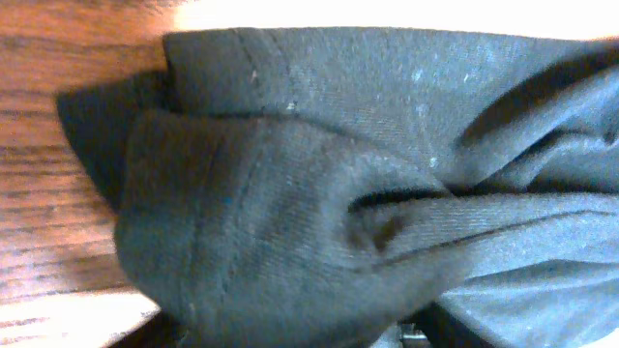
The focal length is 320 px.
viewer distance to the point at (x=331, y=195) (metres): 0.07
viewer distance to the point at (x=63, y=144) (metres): 0.07
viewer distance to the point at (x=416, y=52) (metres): 0.08
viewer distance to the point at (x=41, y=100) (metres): 0.06
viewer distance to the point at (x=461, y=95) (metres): 0.09
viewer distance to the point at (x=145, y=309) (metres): 0.09
